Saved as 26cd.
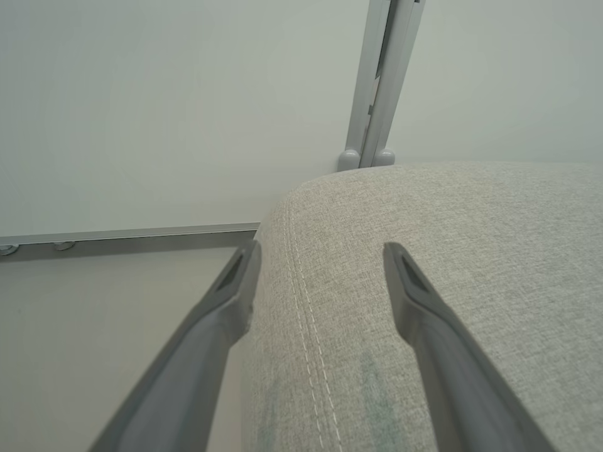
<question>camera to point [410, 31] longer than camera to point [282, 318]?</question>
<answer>Yes.</answer>
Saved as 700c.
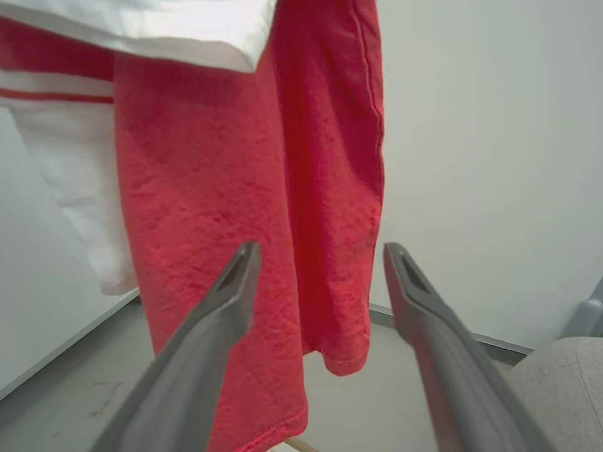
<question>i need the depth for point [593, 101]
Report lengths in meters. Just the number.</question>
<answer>0.428</answer>
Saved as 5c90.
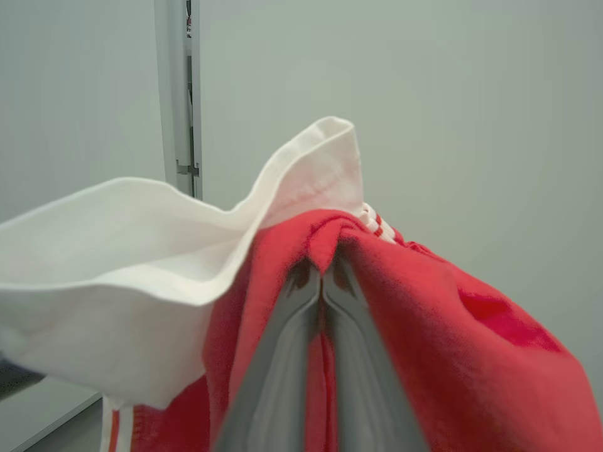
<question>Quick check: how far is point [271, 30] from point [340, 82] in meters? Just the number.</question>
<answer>0.166</answer>
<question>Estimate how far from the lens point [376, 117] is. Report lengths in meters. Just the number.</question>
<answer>0.523</answer>
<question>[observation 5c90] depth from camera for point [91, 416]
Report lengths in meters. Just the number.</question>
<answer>0.653</answer>
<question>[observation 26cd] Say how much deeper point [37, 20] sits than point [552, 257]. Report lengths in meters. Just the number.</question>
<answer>0.184</answer>
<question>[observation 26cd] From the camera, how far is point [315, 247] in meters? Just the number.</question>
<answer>0.210</answer>
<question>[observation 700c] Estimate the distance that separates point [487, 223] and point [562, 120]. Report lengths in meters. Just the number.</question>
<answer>0.200</answer>
